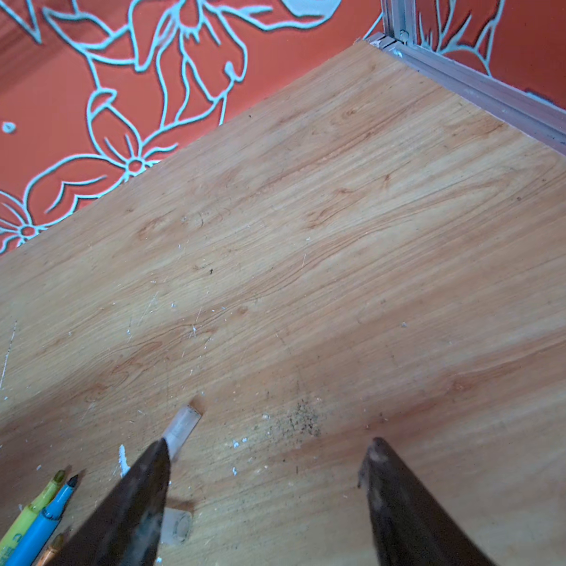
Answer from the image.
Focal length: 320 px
> Tool tip moves 4 centimeters along its heading. Still short of the yellow pen at pixel (28, 515) afterwards? Return JSON.
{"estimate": true}
> In this wrist-cam shot, is the yellow pen at pixel (28, 515) right of the fingers? Return JSON.
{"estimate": false}
> Does pointing the jaws straight at the yellow pen at pixel (28, 515) require an upward or a downward shift in the gripper camera image? Return JSON.
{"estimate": "down"}
